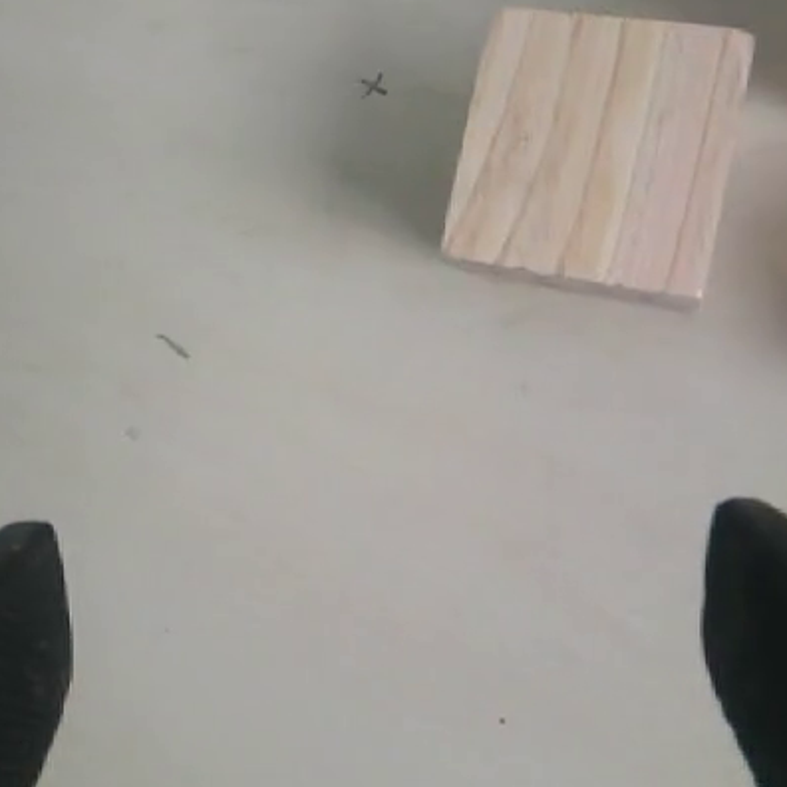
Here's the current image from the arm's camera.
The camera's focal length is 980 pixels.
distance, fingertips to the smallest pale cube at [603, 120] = 0.14 metres.
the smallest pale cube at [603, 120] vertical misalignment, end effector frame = Up: 0.04 metres.
